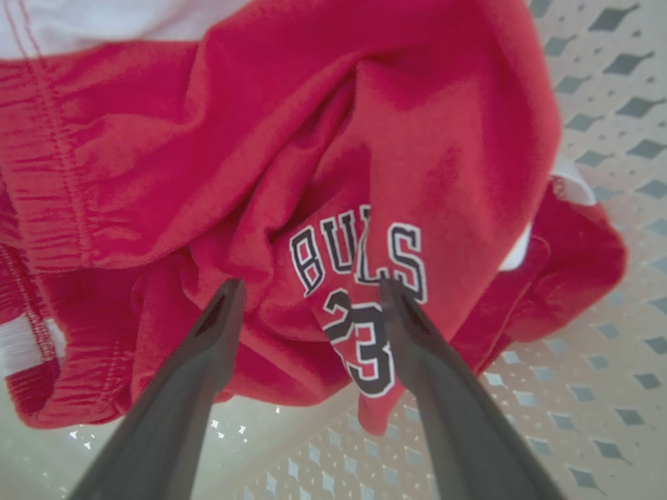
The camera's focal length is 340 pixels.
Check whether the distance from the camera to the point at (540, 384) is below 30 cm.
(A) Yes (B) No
(A) Yes
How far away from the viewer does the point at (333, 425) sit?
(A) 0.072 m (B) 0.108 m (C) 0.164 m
(C) 0.164 m
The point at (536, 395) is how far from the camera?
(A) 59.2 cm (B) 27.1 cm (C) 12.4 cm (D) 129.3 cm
(C) 12.4 cm
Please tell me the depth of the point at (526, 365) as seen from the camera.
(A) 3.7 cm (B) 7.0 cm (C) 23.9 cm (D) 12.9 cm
(D) 12.9 cm
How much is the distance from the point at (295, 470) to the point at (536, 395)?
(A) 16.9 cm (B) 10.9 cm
(B) 10.9 cm
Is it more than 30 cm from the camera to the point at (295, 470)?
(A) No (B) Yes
(A) No
